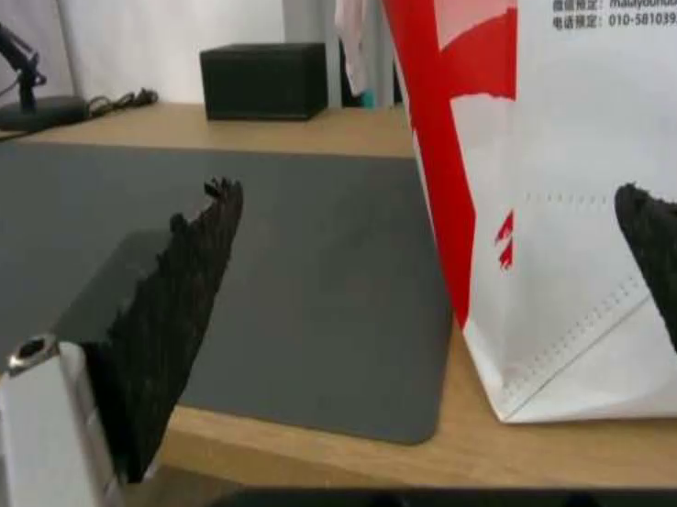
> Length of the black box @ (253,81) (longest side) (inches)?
I'd guess 8.9 in.
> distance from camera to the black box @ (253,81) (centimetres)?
Somewhere near 79.5 cm.
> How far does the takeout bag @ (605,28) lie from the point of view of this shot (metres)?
It's about 0.213 m away.
